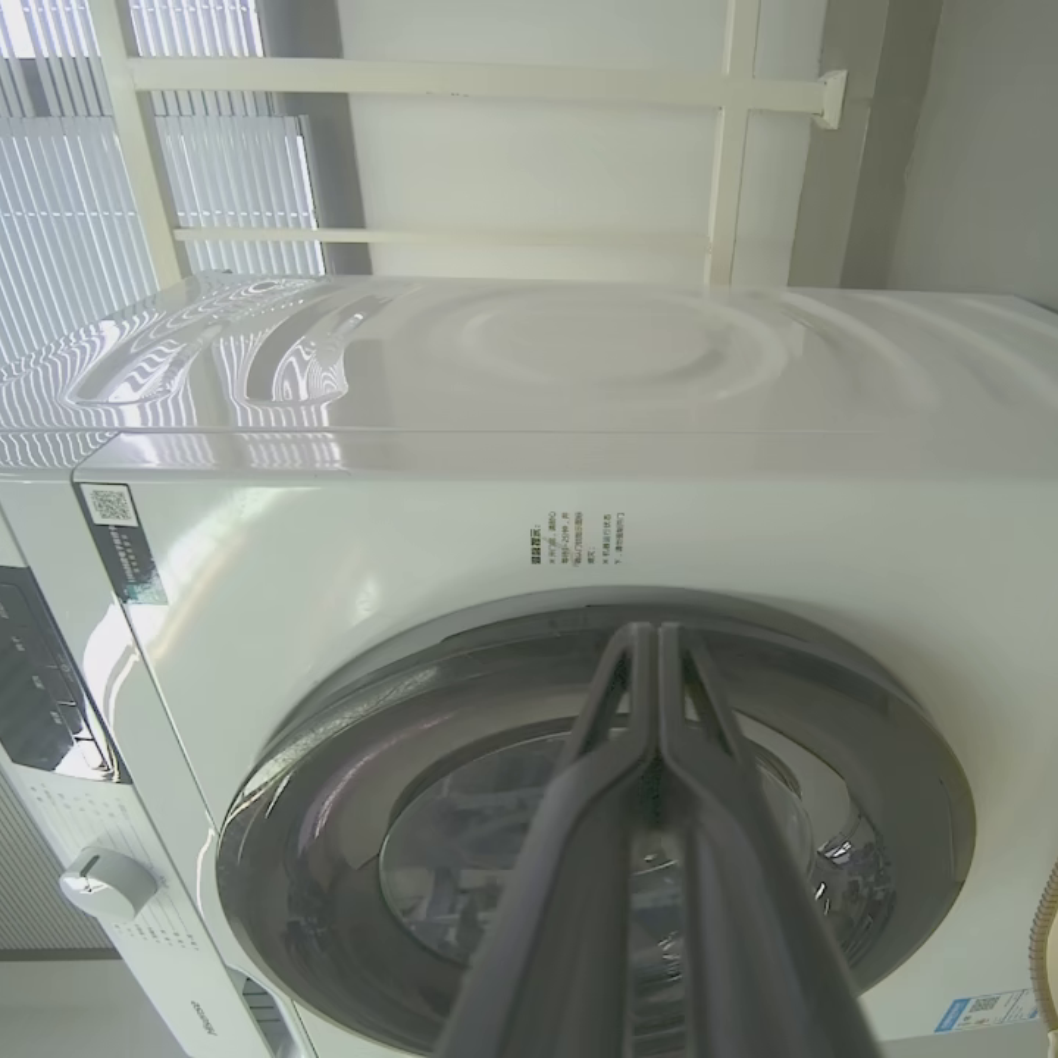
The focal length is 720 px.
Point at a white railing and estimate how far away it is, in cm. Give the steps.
Location: (732, 93)
Edge pixels: (119, 143), (744, 143)
Size in pixels = 744 − 119 = 625 px
Physical size ≈ 93.9 cm
Distance from the camera = focal length × physical size ÷ size in pixels = 720 × 93.9 ÷ 625 = 108.2 cm
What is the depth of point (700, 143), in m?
1.148
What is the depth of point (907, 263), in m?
1.042
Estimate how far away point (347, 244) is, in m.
1.190
